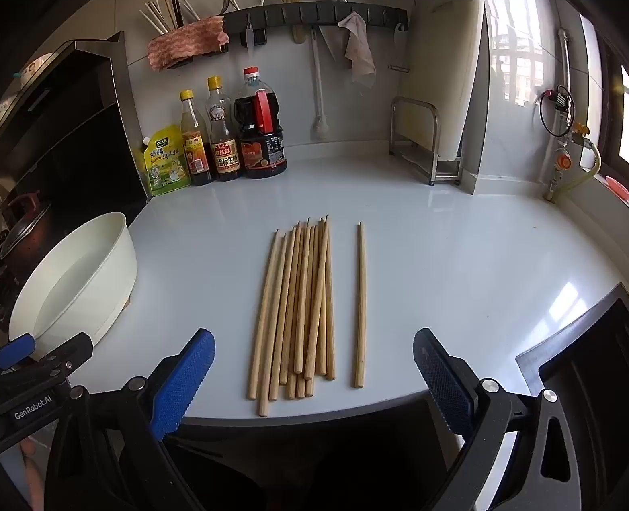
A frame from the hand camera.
Which is the more distant of the point at [130, 270] and the yellow pouch near [164, 164]?
=> The yellow pouch near [164, 164].
Say which is nearer to the lens: the metal rack near [435, 142] or the point at [352, 288].
=> The point at [352, 288].
What's the camera's distance to the point at [203, 384]?
=> 0.185 m.
please estimate depth for the point at [339, 258]
=> 0.303 m.
Is distance camera to the point at [360, 311] smaller than 0.55 m? True or false?
=> True.
Okay, the point at [408, 133] versus the point at [371, 354]: which one's closer to the camera?
=> The point at [371, 354].
Say how far the yellow pouch near [164, 164] is from the point at [203, 384].
=> 0.585 m.
